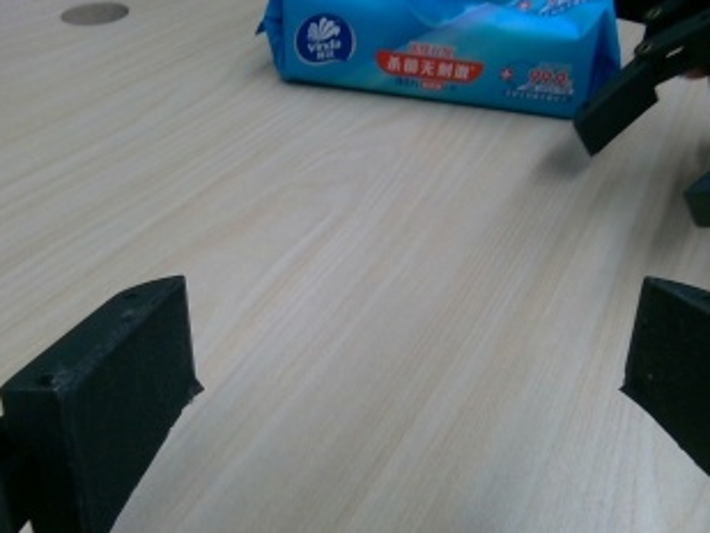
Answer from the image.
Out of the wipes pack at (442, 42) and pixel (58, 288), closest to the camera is pixel (58, 288).
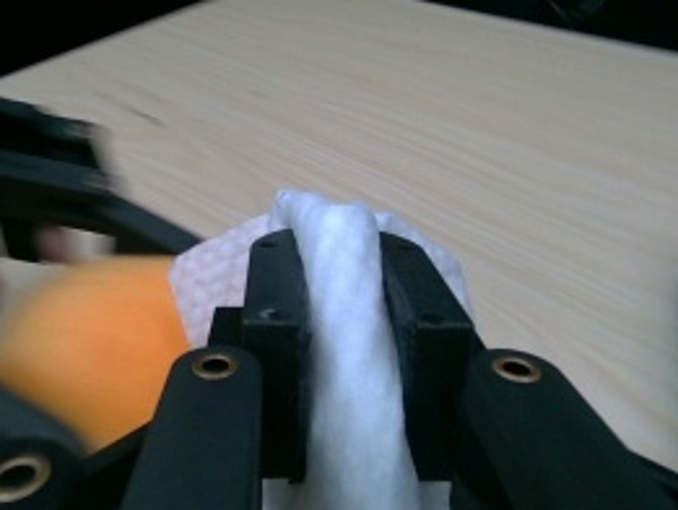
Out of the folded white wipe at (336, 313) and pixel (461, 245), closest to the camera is the folded white wipe at (336, 313).
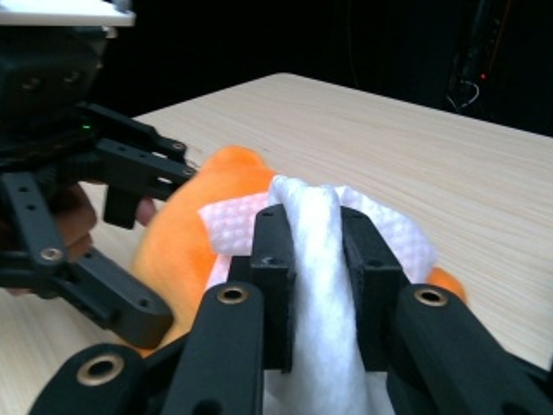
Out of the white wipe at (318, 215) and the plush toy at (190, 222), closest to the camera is the white wipe.
